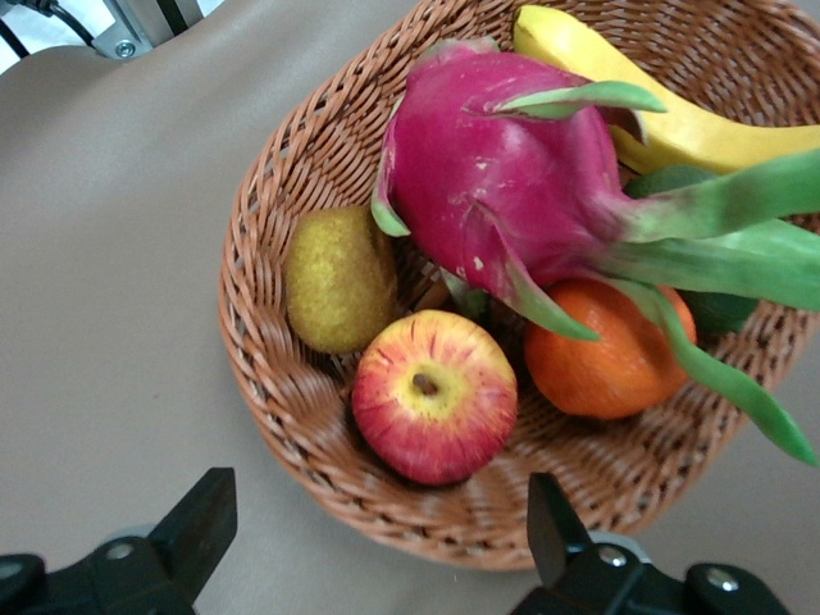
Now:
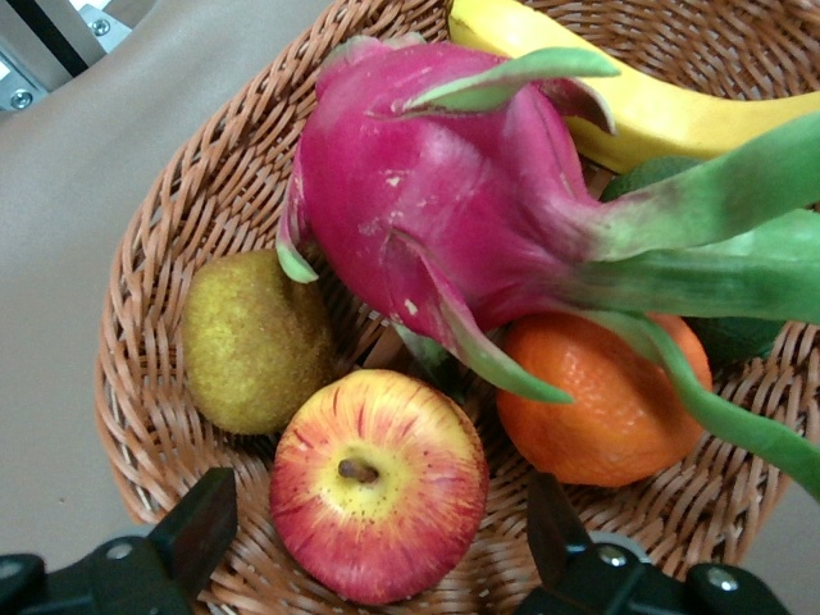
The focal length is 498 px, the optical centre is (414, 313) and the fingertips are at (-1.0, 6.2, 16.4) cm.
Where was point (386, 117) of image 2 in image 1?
[478, 114]
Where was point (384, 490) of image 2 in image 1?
[445, 399]
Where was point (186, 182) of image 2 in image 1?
[295, 143]
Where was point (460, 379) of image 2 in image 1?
[493, 329]
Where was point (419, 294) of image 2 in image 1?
[488, 253]
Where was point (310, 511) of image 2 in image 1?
[389, 409]
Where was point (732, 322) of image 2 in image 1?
[717, 300]
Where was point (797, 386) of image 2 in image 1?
[758, 356]
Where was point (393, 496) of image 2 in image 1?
[453, 403]
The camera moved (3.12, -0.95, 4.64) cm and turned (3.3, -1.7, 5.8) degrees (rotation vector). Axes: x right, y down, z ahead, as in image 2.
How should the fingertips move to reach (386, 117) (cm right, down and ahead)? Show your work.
Same point in image 1: (478, 114)
Lens distortion: small
Without the rotation = (478, 114) rotated by (-3.3, 1.7, -5.8) degrees = (473, 140)
Disparity in x = 473 − 386 = 87 px
Pixels from centre = 473 − 414 = 59 px
Depth = (focal length × move right − pixels from centre × move ahead) / disparity = (498 × 3.12 − 59 × 4.64) / 87 = (1553.76 − 273.76) / 87 = 1280 / 87 = 14.7 cm
Right of the camera = (x − centre x) × depth / focal length = (386 − 414) × 14.7 / 498 = -0.8 cm
Down from the camera = (y − centre y) × depth / focal length = (117 − 313) × 14.7 / 498 = -5.8 cm
Offset = (right, down, depth) − fingertips = (-0.8, -5.8, 14.7) − (-1.0, 6.2, 16.4) = (0.2, -12.0, -1.7) cm
Is that point where the fingertips would close? no
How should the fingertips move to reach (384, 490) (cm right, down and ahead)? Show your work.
Same point in image 1: (445, 399)
Lens distortion: small
Without the rotation = (445, 399) rotated by (-3.3, 1.7, -5.8) degrees = (470, 425)
Disparity in x = 470 − 384 = 86 px
Pixels from centre = 470 − 414 = 56 px
Depth = (focal length × move right − pixels from centre × move ahead) / disparity = (498 × 3.12 − 56 × 4.64) / 86 = (1553.76 − 259.84) / 86 = 1293.92 / 86 = 15.0 cm
Right of the camera = (x − centre x) × depth / focal length = (384 − 414) × 15.0 / 498 = -0.9 cm
Down from the camera = (y − centre y) × depth / focal length = (490 − 313) × 15.0 / 498 = 5.3 cm
Offset = (right, down, depth) − fingertips = (-0.9, 5.3, 15.0) − (-1.0, 6.2, 16.4) = (0.1, -0.9, -1.4) cm
Is that point where the fingertips would close? yes
